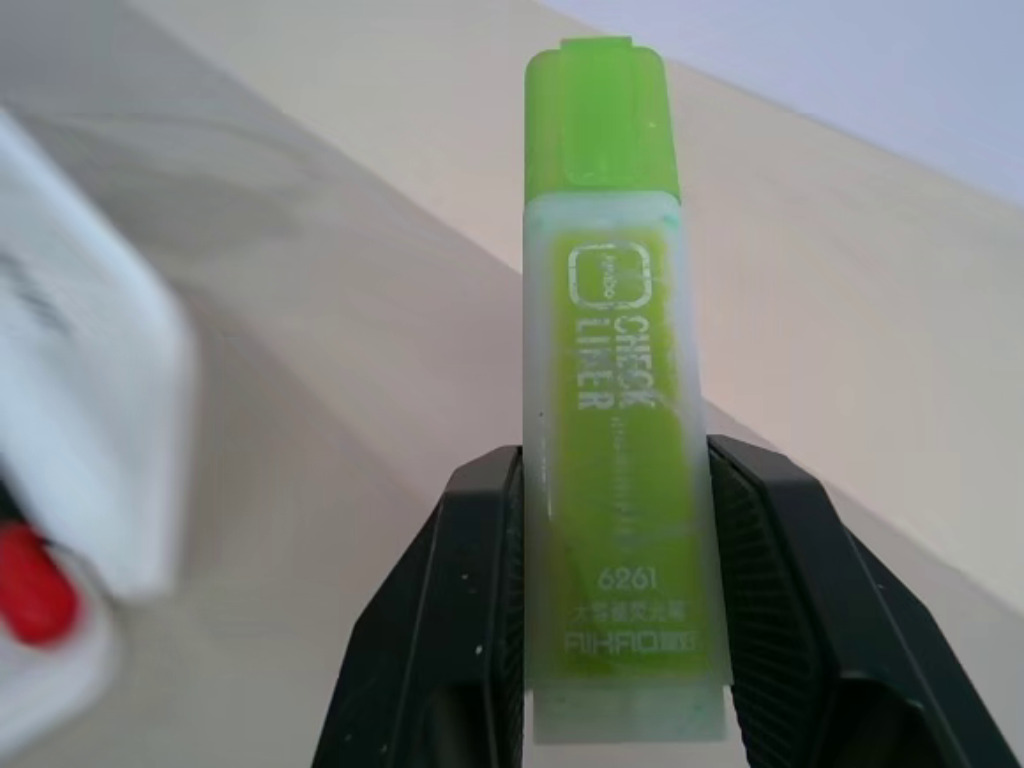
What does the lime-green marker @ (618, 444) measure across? The lime-green marker @ (618, 444) measures 2.2 cm across.
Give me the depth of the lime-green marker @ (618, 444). By my estimate, the lime-green marker @ (618, 444) is 8.6 cm from the camera.
